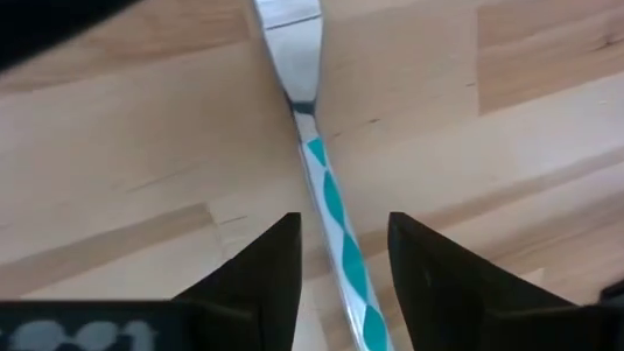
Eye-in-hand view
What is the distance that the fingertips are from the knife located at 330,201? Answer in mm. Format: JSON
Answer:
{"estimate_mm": 16}
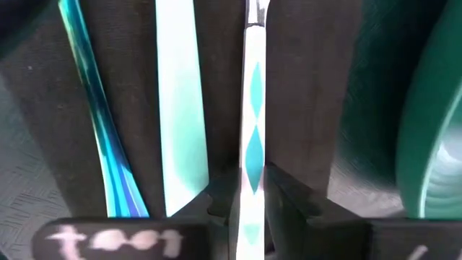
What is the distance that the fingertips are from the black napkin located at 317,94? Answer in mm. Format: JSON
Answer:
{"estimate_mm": 49}
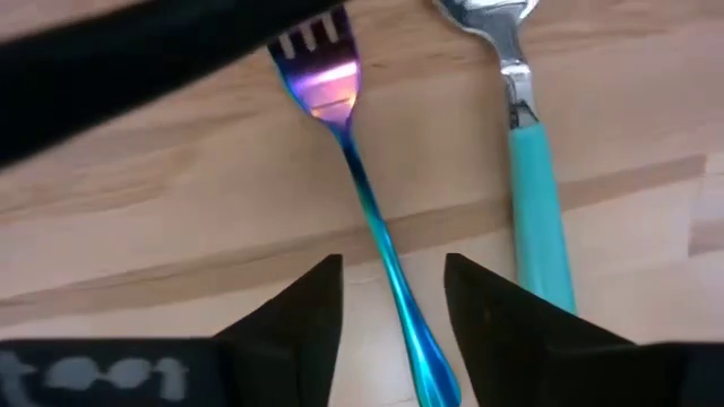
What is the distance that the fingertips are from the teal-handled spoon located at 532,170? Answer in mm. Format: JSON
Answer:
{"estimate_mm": 54}
